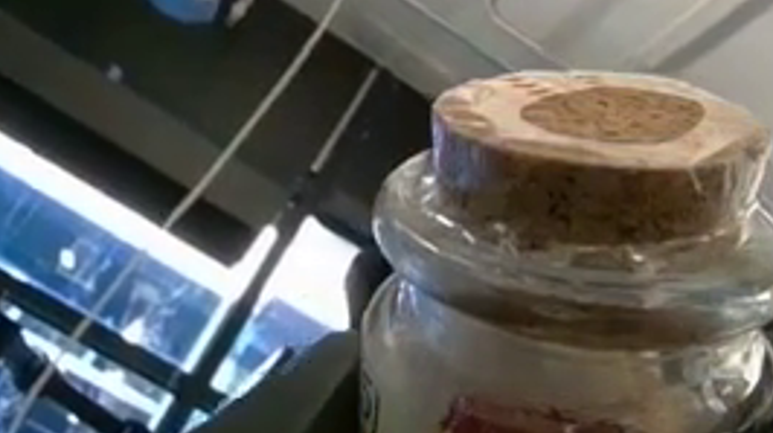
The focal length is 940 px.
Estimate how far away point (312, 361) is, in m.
0.10
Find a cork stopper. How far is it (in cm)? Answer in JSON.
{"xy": [582, 158], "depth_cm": 7.6}
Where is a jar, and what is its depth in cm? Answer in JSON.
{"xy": [571, 376], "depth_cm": 7.7}
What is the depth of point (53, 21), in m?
3.04
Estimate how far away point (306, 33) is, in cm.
338.3
